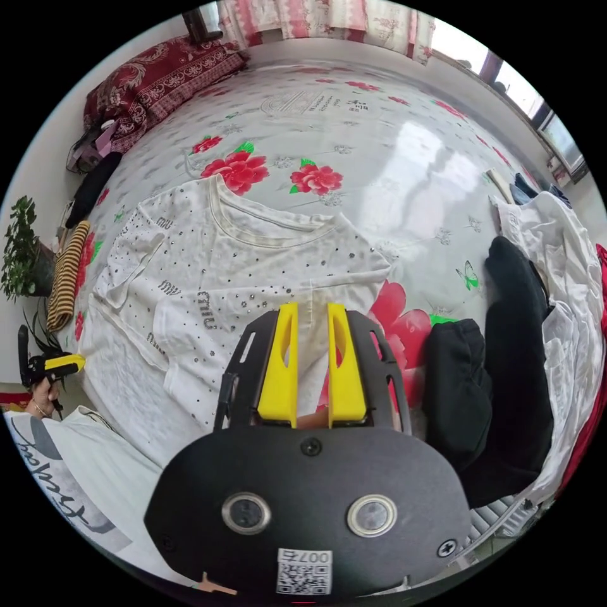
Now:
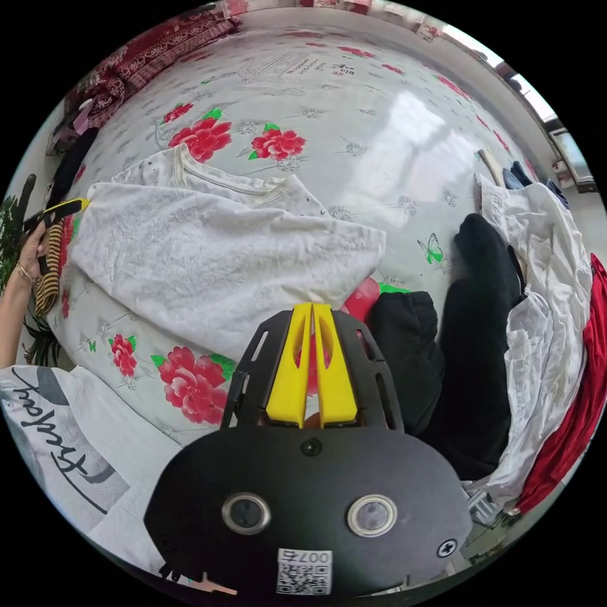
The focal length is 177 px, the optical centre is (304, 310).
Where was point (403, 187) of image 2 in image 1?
[434, 217]
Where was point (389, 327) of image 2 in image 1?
[444, 357]
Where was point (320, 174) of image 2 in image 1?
[361, 209]
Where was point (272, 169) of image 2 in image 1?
[315, 204]
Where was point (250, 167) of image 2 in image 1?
[292, 201]
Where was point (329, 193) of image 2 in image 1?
[373, 228]
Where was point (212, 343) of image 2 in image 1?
hidden
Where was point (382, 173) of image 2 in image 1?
[416, 206]
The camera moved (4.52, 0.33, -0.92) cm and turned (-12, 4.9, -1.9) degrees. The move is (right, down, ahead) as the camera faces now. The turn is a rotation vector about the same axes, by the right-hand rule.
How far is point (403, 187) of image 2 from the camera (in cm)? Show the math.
Match in image 1: (434, 217)
Lens distortion: too large to triangulate
Depth ≈ 20.1 cm
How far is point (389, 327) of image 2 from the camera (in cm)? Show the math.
Match in image 1: (444, 357)
Lens distortion: too large to triangulate
Depth ≈ 18.6 cm
